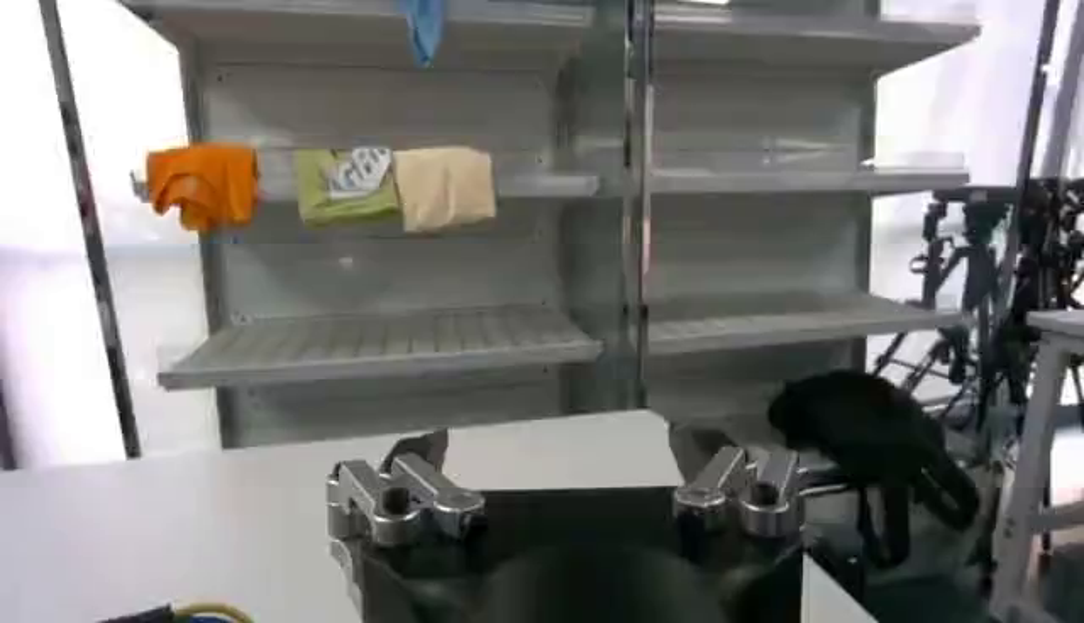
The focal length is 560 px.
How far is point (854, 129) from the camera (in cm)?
175.5
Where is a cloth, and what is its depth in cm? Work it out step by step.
Position in the image: (200, 176)
Endpoints: (148, 187), (256, 187)
Span in pixels = 256 - 148 = 108 px
Actual span ≈ 18.8 cm
Depth = focal length × actual span / span in pixels = 560 × 18.8 / 108 = 97.5 cm
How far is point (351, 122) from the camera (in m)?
1.42
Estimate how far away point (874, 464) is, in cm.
126.4
